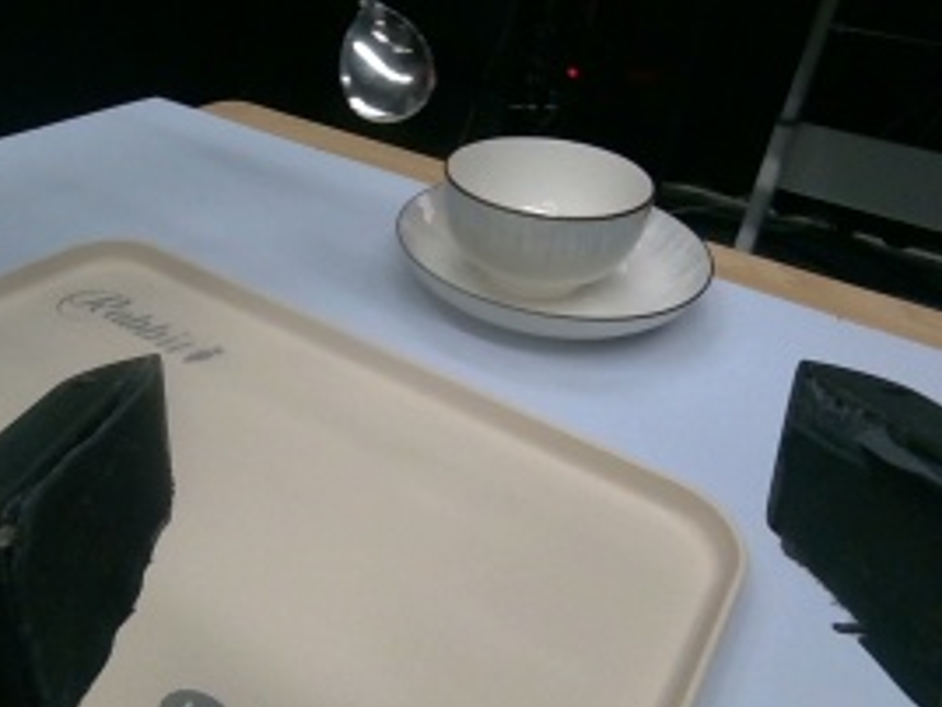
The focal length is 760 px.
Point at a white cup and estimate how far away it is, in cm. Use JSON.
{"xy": [569, 197], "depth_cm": 44.9}
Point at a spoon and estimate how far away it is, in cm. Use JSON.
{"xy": [386, 71], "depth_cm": 31.2}
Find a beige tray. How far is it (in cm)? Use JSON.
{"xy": [439, 596], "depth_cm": 26.5}
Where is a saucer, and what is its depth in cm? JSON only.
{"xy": [621, 306], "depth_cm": 41.8}
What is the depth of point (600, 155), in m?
0.444
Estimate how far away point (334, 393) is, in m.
0.355
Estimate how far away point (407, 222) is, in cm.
45.4
